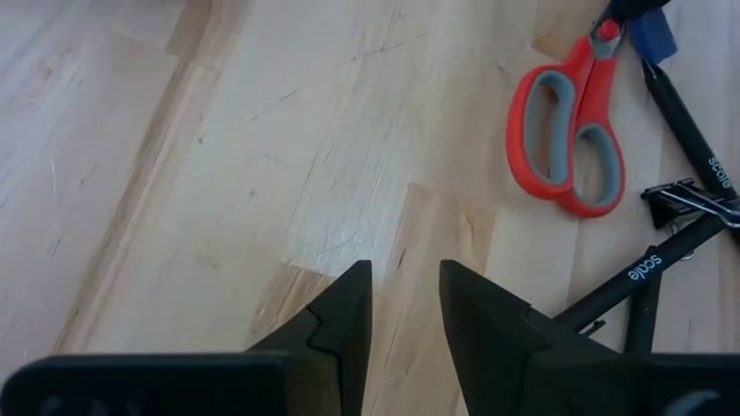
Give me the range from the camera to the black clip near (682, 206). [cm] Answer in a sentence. The distance between the lens and the black clip near (682, 206) is 18.2 centimeters.
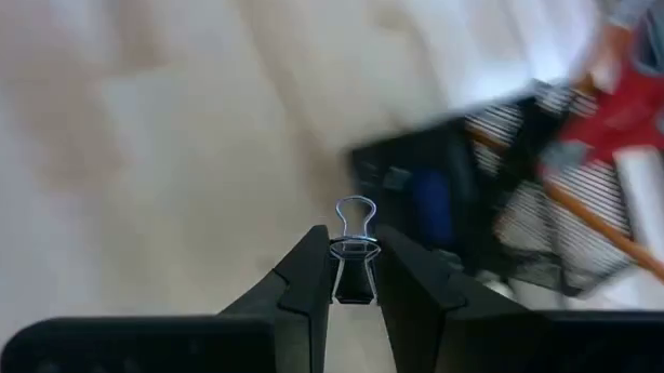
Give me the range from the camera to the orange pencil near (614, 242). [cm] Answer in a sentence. The distance between the lens and the orange pencil near (614, 242) is 18.6 centimeters.
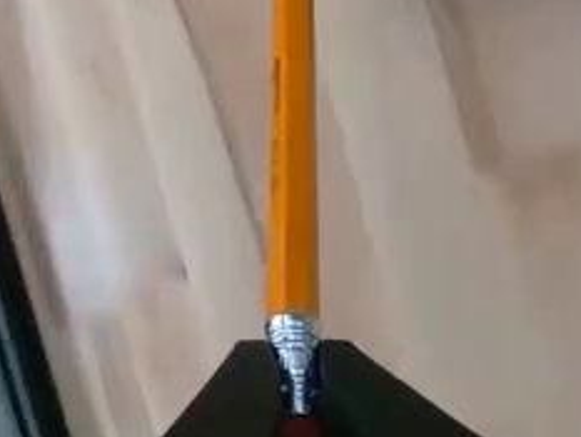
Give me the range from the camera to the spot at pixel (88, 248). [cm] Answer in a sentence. The distance between the lens and the spot at pixel (88, 248) is 37.6 centimeters.
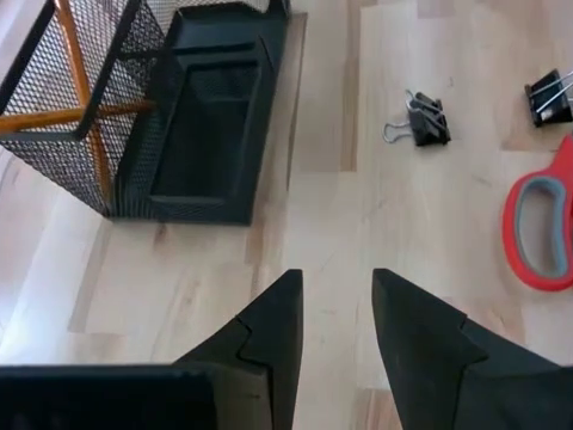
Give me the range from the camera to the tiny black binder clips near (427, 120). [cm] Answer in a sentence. The distance between the lens and the tiny black binder clips near (427, 120) is 24.2 centimeters.
